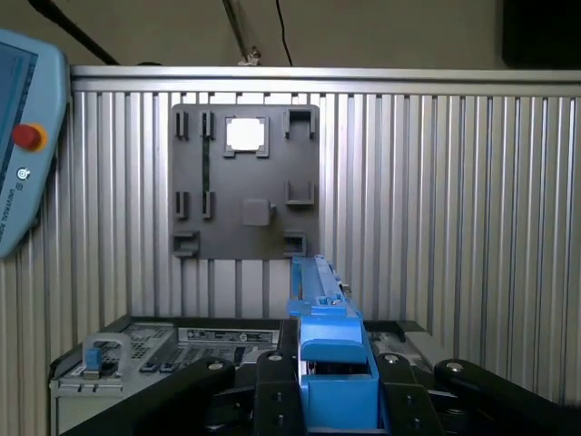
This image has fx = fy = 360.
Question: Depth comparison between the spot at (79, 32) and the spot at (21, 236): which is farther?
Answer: the spot at (79, 32)

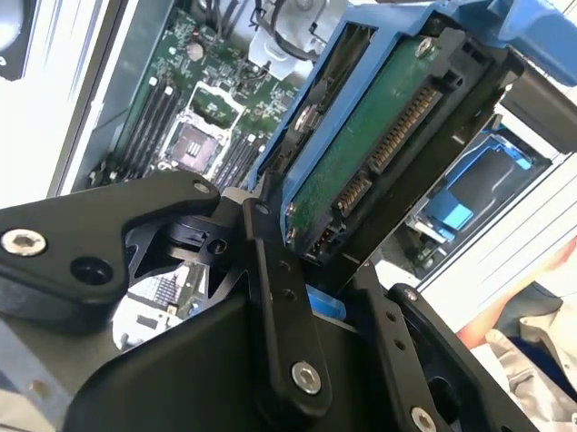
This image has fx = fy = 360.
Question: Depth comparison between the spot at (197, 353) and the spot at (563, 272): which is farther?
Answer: the spot at (563, 272)

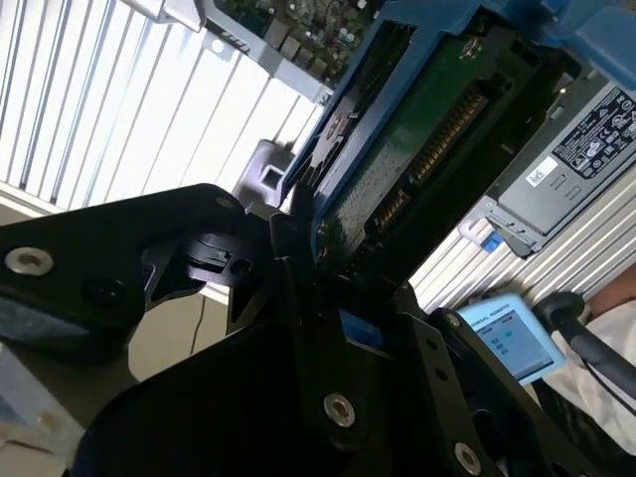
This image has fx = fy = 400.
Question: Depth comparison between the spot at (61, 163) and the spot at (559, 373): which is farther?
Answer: the spot at (559, 373)

